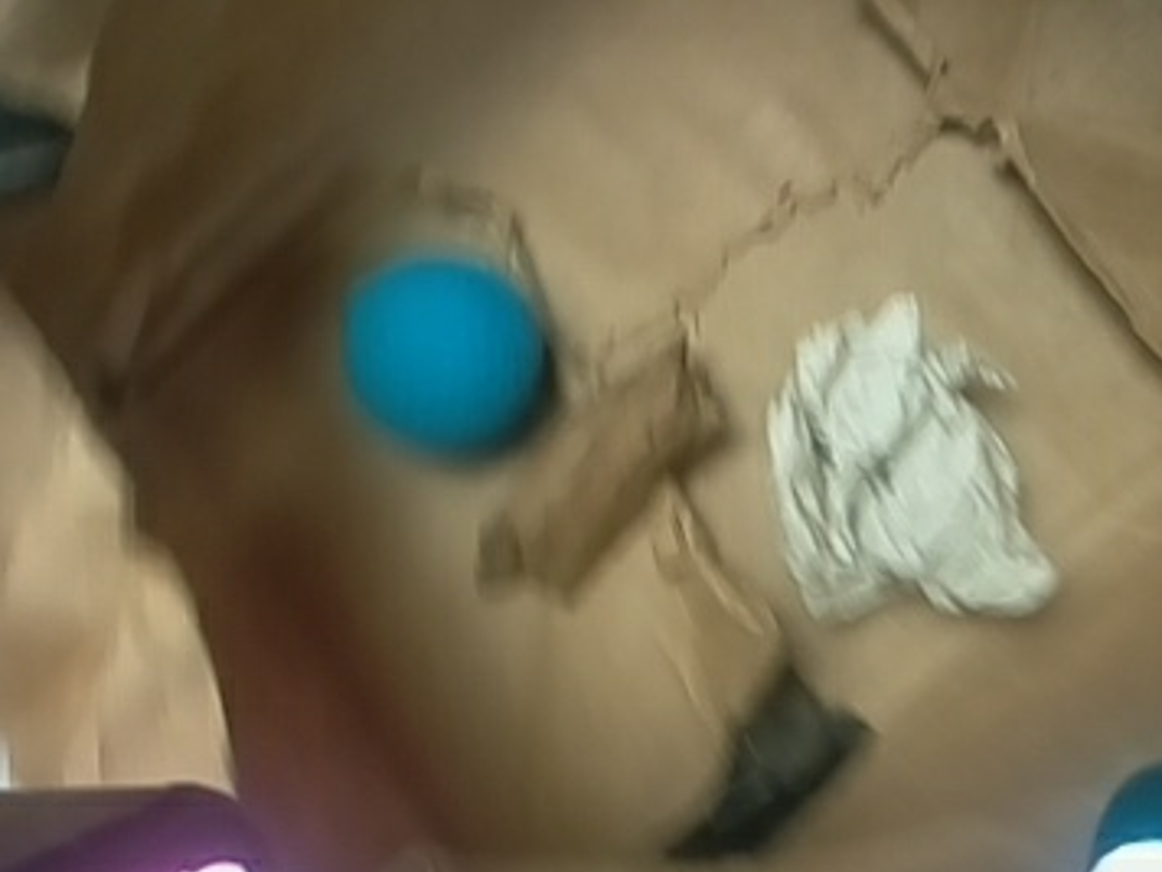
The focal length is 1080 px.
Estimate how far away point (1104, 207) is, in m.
0.234
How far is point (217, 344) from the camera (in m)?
0.254
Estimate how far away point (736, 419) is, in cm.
24.5
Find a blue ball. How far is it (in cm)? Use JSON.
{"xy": [439, 334], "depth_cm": 21.8}
